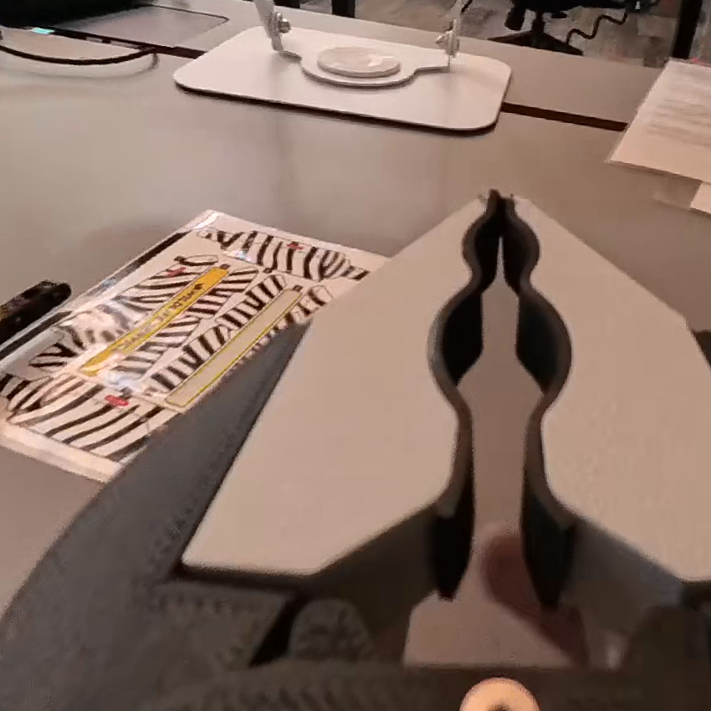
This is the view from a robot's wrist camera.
### Which is further into the scene, pixel (198,506) or the white folding stand located at (345,77)? Reply in plain English.
That would be the white folding stand located at (345,77).

### What's the depth to pixel (358,32) in mm? Reply in plain English.
Roughly 592 mm from the viewpoint.

### Say which is more distant from the camera: pixel (618,113) or pixel (53,391). Reply in plain English.
Pixel (618,113) lies farther out.

### what's the gap in depth from pixel (643,369) to pixel (39,294)
Measure in mm. Reply in plain English.
I'd say 194 mm.

### the camera and pixel (605,203) less than 600 mm apart? Answer yes or no.
yes

### need distance the white folding stand located at (345,77) to pixel (53,391)
Measure in mm. Reply in plain English.
approx 321 mm

### how far is it pixel (39,294) to pixel (643,369)
Measure in mm. Reply in plain English.
It's about 244 mm.

